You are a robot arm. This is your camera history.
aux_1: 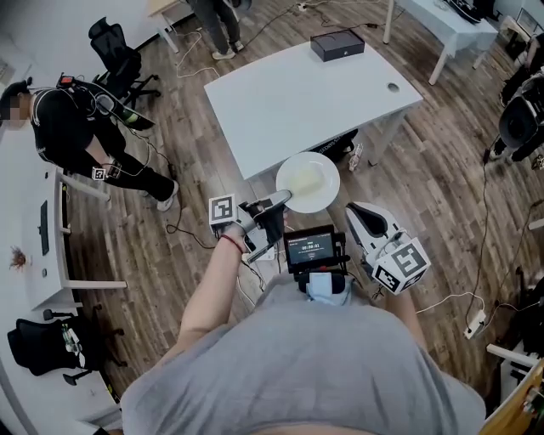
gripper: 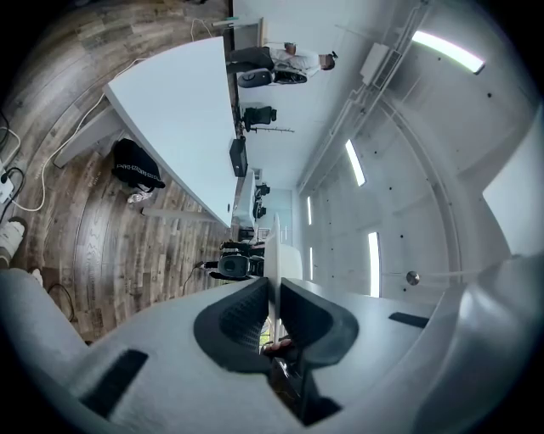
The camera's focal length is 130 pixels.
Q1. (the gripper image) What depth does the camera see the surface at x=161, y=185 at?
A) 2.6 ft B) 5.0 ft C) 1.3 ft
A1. A) 2.6 ft

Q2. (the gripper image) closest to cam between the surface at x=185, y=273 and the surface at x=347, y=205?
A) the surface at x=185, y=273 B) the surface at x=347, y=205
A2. A) the surface at x=185, y=273

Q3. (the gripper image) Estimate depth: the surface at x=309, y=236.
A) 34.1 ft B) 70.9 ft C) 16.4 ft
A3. C) 16.4 ft

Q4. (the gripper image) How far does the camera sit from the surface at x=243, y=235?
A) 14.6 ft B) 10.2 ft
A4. A) 14.6 ft

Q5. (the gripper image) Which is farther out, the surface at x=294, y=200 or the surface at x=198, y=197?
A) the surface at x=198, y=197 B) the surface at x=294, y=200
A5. B) the surface at x=294, y=200

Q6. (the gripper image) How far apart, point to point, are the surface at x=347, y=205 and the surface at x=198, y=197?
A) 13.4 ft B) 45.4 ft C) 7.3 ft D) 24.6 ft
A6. A) 13.4 ft

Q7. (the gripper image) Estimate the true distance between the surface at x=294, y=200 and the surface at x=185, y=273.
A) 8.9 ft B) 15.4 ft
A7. B) 15.4 ft

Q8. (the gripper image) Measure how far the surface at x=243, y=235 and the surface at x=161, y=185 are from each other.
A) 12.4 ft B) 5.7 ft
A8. A) 12.4 ft

